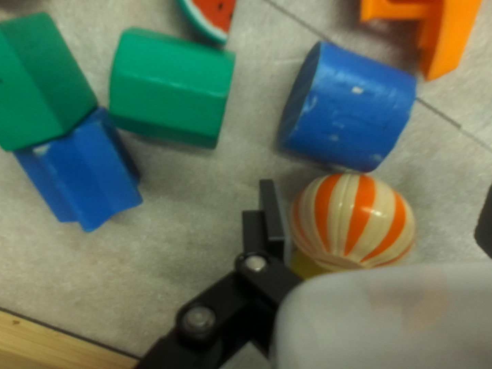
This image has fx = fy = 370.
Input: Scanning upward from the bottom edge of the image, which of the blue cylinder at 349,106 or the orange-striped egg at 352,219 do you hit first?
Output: the orange-striped egg
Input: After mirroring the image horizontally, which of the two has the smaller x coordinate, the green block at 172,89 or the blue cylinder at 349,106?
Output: the blue cylinder
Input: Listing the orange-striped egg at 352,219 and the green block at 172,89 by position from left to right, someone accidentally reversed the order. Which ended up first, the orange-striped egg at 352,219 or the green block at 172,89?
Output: the orange-striped egg
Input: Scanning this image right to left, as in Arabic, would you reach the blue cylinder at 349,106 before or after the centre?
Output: before
